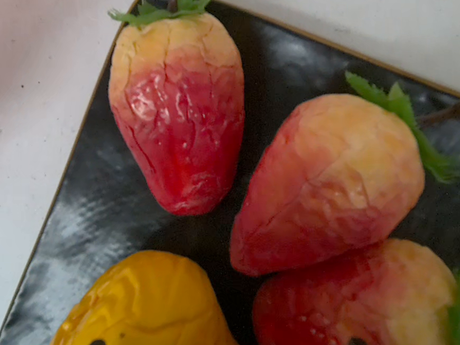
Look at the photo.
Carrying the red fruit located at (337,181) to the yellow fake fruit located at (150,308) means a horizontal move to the left in the frame.
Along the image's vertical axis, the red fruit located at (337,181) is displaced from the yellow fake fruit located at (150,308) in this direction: up.
